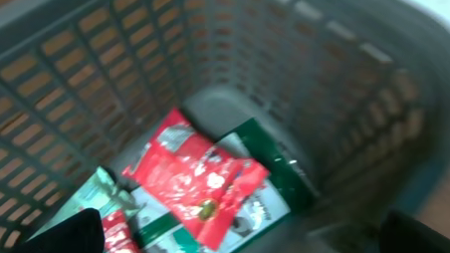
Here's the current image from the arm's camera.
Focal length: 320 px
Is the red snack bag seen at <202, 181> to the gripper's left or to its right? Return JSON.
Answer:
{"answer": "left"}
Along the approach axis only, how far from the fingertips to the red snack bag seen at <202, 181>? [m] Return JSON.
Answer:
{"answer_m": 0.236}
